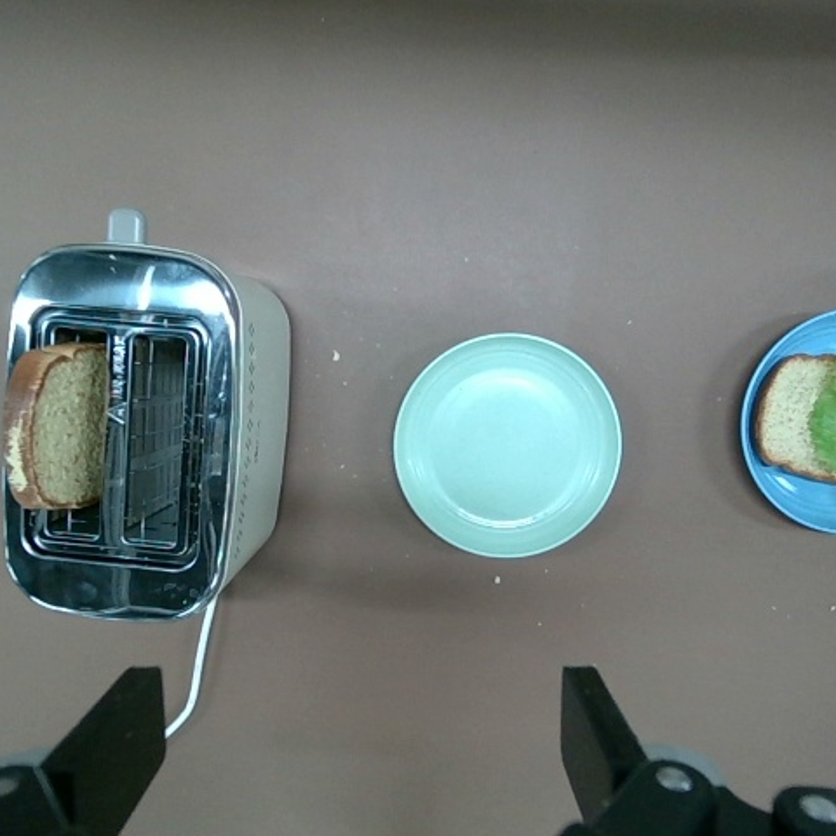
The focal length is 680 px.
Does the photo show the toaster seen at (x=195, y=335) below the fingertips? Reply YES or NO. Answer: NO
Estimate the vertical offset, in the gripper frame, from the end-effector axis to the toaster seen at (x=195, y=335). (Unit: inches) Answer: up 3.8
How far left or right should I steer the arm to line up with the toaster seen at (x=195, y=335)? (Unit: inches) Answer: left 4.9
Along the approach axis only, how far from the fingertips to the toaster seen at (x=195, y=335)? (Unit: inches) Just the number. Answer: 10.8
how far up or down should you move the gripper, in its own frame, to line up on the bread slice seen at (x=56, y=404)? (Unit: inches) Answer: up 2.1
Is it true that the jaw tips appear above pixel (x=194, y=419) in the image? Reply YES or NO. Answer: NO
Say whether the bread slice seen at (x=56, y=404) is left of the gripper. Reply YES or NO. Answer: YES
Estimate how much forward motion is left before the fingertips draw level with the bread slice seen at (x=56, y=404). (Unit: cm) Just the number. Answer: 25.2
